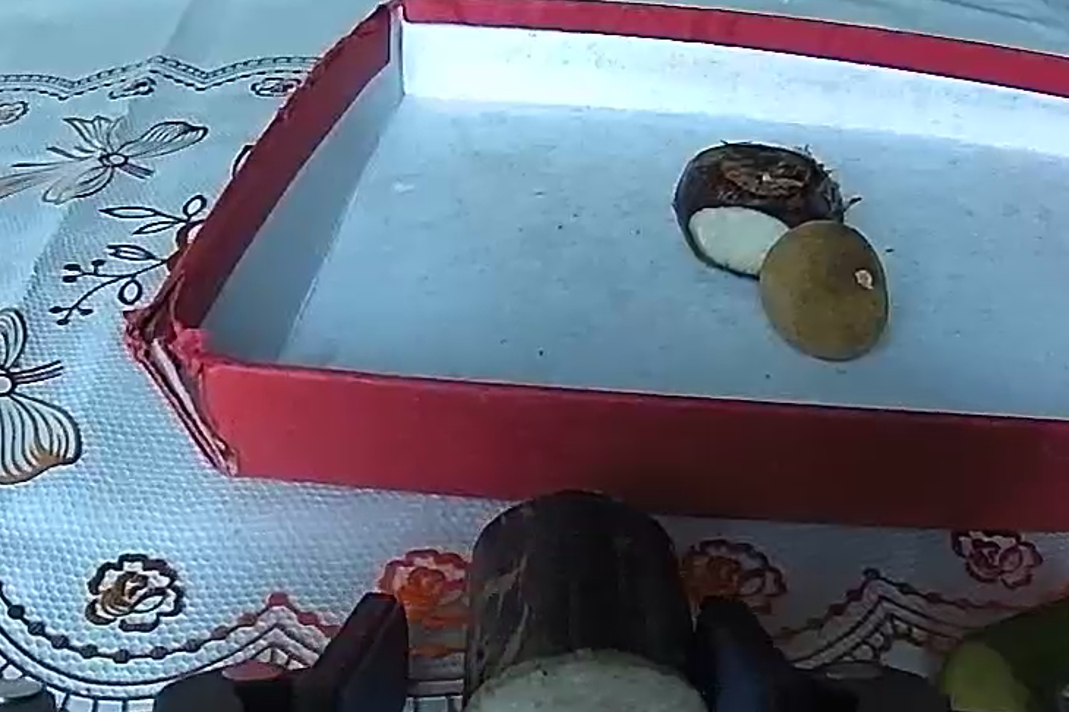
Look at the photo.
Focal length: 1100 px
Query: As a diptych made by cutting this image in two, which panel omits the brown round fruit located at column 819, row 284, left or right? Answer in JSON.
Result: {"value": "left"}
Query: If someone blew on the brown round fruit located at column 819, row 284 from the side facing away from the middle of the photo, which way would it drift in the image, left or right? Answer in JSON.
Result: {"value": "left"}
